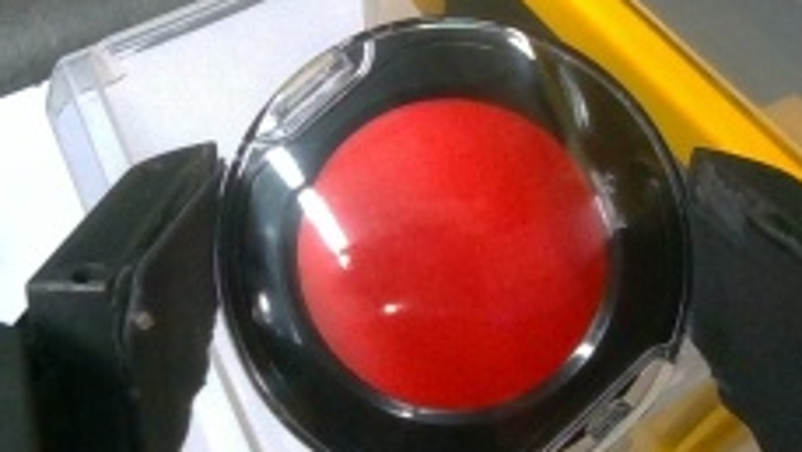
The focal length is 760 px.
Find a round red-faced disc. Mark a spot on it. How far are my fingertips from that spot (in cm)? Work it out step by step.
Where the fingertips would meet: at (434, 204), depth ≈ 11.2 cm
Round red-faced disc: at (453, 226), depth ≈ 8.4 cm
Forward = object depth - fingertip depth = 8.4 - 11.2 = -2.8 cm
Right of the fingertips ≈ 0.0 cm
Down from the fingertips ≈ 0.1 cm
Straight-line distance = sqrt(forward^2 + right^2 + down^2) = sqrt((-2.8)^2 + 0.0^2 + 0.1^2) = 2.8 cm
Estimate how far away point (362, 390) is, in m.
0.082
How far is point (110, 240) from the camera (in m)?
0.073
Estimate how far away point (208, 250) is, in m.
0.087
